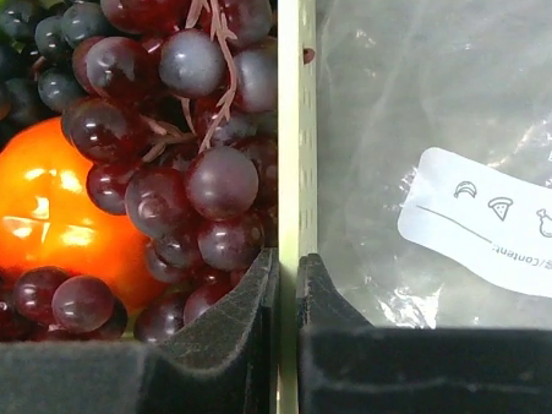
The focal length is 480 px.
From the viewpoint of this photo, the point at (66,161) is 17 cm away.
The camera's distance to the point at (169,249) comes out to 15 cm.
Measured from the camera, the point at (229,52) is 14 cm away.
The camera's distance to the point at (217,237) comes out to 14 cm.
